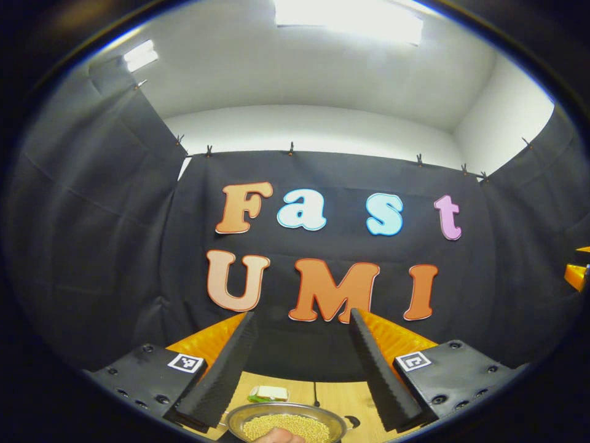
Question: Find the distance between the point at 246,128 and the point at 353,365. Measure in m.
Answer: 2.375 meters

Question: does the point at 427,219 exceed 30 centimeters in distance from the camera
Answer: Yes

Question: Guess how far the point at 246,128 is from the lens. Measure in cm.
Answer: 185.7 centimeters

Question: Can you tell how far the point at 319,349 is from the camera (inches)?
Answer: 25.1 inches

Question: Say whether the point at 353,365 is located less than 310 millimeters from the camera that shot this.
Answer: No

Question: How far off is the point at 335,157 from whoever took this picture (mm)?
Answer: 1008 millimeters

